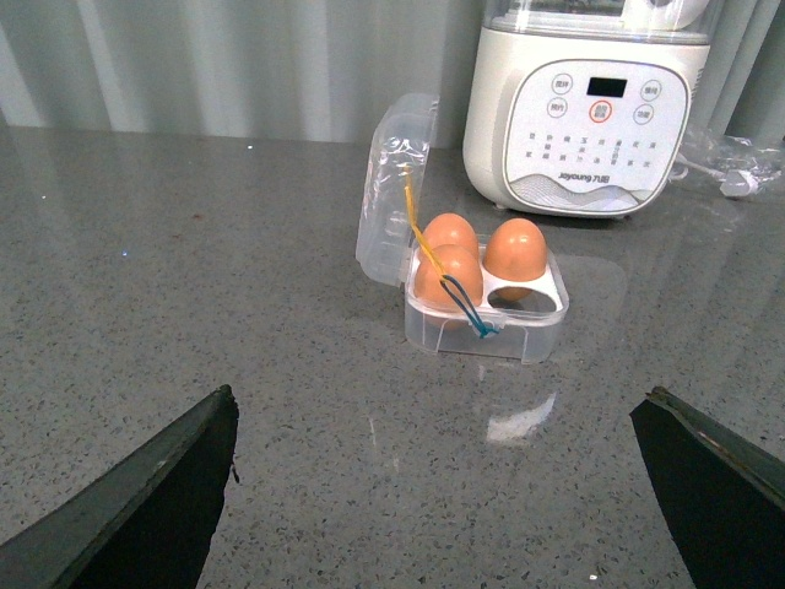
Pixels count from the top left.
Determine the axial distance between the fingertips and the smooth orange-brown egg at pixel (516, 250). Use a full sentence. The approach depth from the fingertips to the smooth orange-brown egg at pixel (516, 250) is about 21.9 cm.
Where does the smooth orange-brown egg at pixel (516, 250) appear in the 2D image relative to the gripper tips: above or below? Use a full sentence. In the 2D image, the smooth orange-brown egg at pixel (516, 250) is above the gripper tips.
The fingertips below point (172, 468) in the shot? No.
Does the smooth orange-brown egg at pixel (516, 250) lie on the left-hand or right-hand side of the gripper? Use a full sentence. To grasp the smooth orange-brown egg at pixel (516, 250), the jaws have to slide right.
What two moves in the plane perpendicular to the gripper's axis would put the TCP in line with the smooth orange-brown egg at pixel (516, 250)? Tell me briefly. Go 7.4 cm right and 6.3 cm down.
